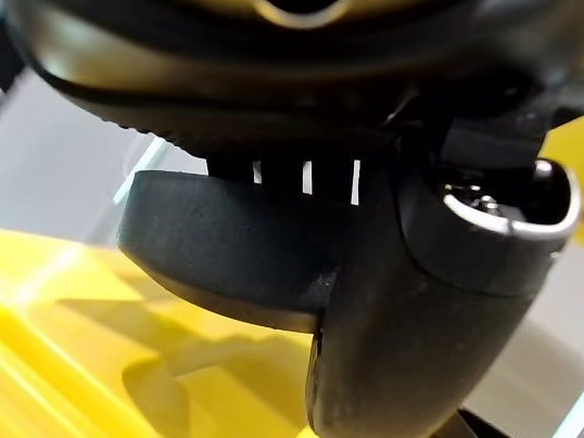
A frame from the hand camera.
[request] Is the separation between the spot at pixel (278, 248) and the camera under 0.04 meters? True or false?
[reply] false
[request] which is deeper the spot at pixel (273, 282) or the spot at pixel (143, 378)
Reply in plain English.
[reply] the spot at pixel (143, 378)
[request] camera distance: the spot at pixel (500, 211) less than the spot at pixel (252, 217)? True or false?
[reply] true
[request] How far back from the lens is the spot at pixel (346, 253), in m? Reply in plain English.
[reply] Somewhere near 0.077 meters.
[request] How far does the camera sit from the spot at pixel (312, 240), in m? Reply in plain English.
[reply] The depth is 0.084 meters.
